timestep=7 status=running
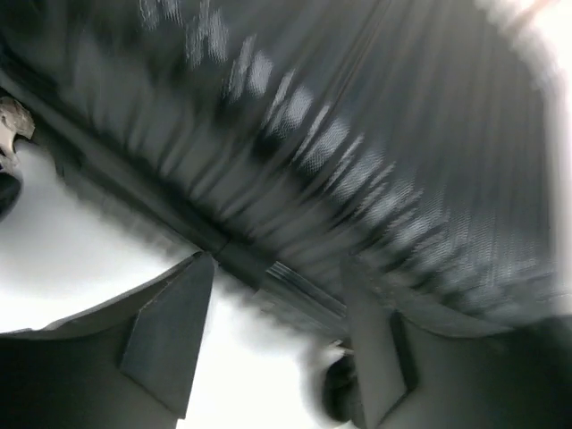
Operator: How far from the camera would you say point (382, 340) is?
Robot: 81 mm
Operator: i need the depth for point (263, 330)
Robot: 356 mm
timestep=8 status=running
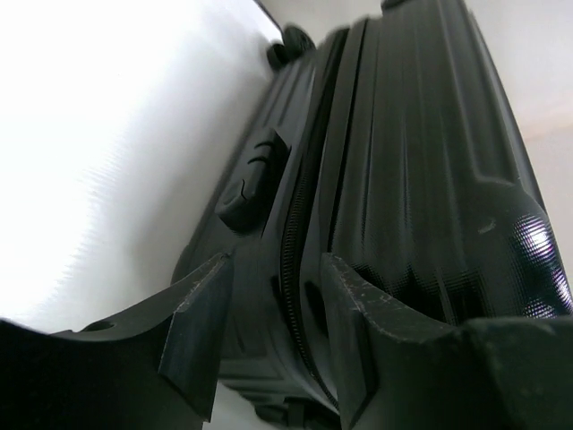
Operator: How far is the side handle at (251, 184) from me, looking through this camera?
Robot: 204 mm
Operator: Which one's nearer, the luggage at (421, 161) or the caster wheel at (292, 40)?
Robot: the luggage
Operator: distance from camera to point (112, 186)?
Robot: 216 mm
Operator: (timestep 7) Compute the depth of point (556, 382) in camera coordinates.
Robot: 33 mm
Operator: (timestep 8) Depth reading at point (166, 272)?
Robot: 234 mm
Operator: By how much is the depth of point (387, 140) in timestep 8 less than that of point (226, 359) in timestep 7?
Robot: 142 mm
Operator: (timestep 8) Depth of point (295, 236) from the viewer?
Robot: 173 mm
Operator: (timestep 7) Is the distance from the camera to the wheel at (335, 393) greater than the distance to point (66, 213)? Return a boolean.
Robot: true
